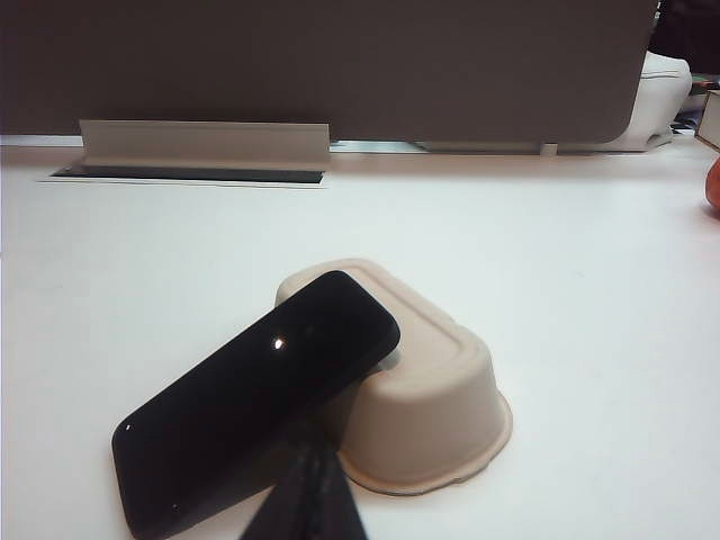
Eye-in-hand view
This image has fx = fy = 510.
the upturned beige pulp tray at 433,417 camera distance:
0.264 m
camera range to the phone at 252,401:
0.271 m
lens-to-spot at 435,161 distance:
0.769 m
the spot at 596,424 distance from lens:
0.311 m
the spot at 80,96 observed depth:
0.754 m
